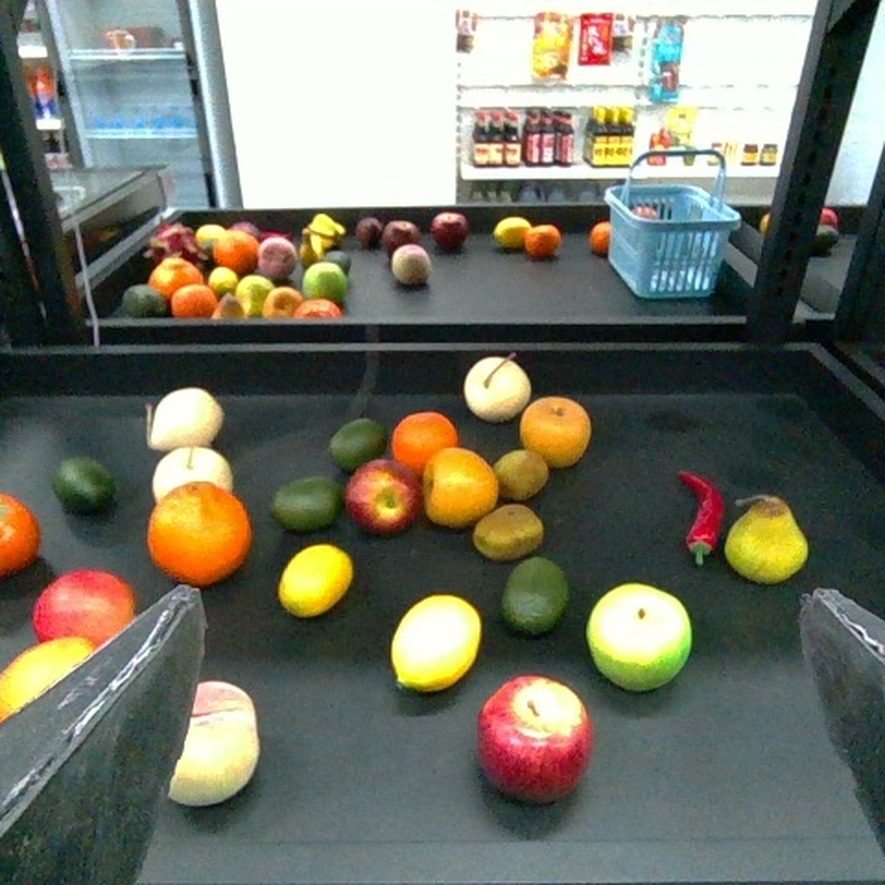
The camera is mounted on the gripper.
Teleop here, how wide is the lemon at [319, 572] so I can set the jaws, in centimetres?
7.3
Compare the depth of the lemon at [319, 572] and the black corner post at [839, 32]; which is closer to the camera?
lemon
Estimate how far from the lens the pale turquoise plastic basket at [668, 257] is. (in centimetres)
143.4
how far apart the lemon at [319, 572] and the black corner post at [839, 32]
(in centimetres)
88.9
